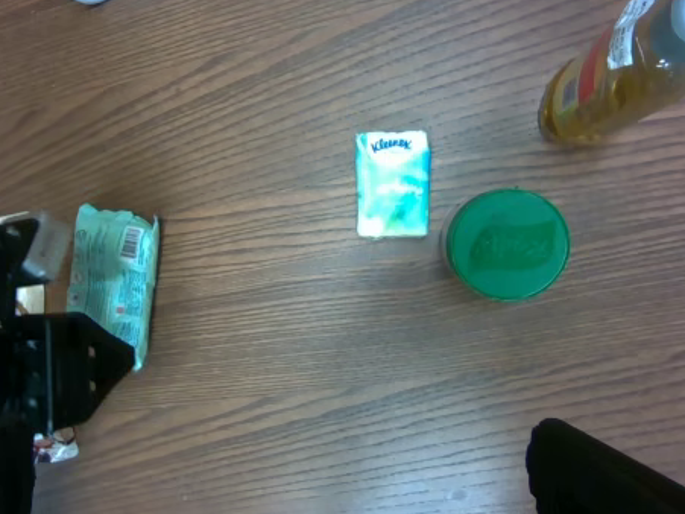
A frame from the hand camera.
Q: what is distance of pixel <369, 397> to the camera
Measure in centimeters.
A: 39.4 centimeters
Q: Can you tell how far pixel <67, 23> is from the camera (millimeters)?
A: 408 millimeters
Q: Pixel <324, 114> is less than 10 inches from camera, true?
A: no
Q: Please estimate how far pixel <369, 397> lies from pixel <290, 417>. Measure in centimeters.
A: 6.8 centimeters
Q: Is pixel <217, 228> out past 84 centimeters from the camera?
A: no
